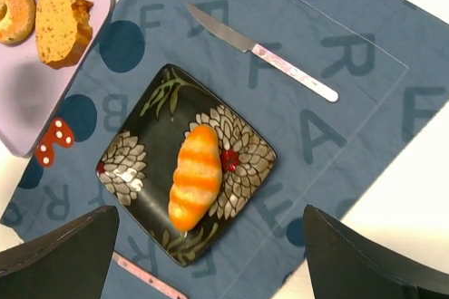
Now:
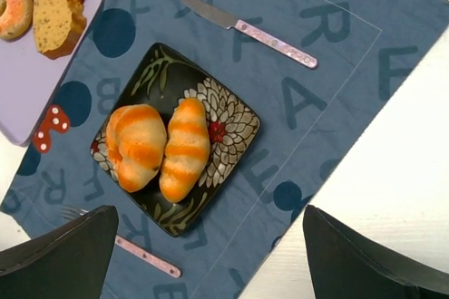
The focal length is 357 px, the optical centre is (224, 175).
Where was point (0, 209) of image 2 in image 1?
[1, 222]
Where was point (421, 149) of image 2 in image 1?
[442, 194]
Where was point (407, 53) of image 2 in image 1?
[434, 94]
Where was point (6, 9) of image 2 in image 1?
[7, 14]
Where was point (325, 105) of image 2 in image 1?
[344, 142]
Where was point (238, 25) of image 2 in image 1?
[255, 50]
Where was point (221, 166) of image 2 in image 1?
[233, 197]
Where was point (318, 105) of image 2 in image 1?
[337, 141]
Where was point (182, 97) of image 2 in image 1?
[194, 121]
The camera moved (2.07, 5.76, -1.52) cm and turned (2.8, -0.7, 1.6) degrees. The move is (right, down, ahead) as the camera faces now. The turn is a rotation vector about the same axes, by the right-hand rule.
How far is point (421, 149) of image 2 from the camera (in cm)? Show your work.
Same point in image 1: (442, 194)
Lens distortion: small
Without the rotation = (442, 194) rotated by (-2.8, 0.7, -1.6) degrees = (449, 206)
Disparity in y = 206 - 149 = 57 px
Pixels from centre = 206 - 175 = 31 px
Depth = (focal length × move down - pixels from centre × move ahead) / disparity = (357 × 5.76 - 31 × (-1.52)) / 57 = (2056.32 - (-47.12)) / 57 = 2103.44 / 57 = 36.9 cm
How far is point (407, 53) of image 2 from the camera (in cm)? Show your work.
Same point in image 1: (434, 94)
Lens distortion: small
Without the rotation = (434, 94) rotated by (-2.8, 0.7, -1.6) degrees = (436, 106)
Disparity in y = 106 - 53 = 53 px
Pixels from centre = 106 - 175 = -69 px
Depth = (focal length × move down - pixels from centre × move ahead) / disparity = (357 × 5.76 - (-69) × (-1.52)) / 53 = (2056.32 - 104.88) / 53 = 1951.44 / 53 = 36.8 cm
